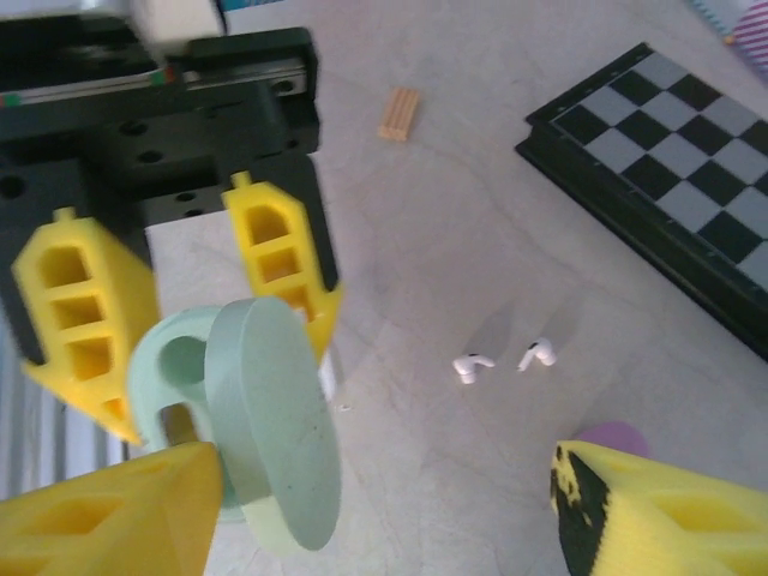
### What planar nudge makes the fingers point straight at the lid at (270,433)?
Pointing the fingers straight at the lid at (270,433) calls for a shift of 0.9 in left and 0.3 in up.

